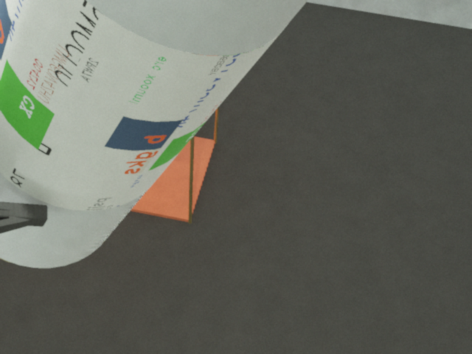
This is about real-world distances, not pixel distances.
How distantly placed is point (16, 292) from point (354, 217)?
2.764 feet

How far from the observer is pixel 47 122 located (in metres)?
0.219

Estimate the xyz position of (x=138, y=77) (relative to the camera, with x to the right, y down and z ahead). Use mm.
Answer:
(-29, -29, 189)

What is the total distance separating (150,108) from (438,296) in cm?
143.3

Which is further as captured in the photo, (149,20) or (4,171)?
(4,171)

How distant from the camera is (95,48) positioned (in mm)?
183

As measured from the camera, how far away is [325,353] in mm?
1387

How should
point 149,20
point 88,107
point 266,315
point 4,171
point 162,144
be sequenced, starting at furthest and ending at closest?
1. point 266,315
2. point 4,171
3. point 162,144
4. point 88,107
5. point 149,20

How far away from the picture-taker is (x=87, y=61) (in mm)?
188

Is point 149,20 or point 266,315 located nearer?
point 149,20

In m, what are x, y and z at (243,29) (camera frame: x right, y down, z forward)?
(0.002, -0.040, 0.176)

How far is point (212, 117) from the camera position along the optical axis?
1895 millimetres

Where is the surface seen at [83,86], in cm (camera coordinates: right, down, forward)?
(-4.7, -2.8, 19.7)

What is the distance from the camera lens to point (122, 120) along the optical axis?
8.23 inches

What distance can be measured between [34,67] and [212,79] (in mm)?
57

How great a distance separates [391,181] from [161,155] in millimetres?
1589

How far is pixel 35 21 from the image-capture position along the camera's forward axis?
0.190m

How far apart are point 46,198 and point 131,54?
102 mm

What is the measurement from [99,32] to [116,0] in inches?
0.56

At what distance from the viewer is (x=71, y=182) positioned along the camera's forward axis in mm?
247

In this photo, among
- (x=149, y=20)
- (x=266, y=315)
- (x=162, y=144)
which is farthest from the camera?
(x=266, y=315)

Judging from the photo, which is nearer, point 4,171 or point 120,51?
point 120,51

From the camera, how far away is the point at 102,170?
239mm
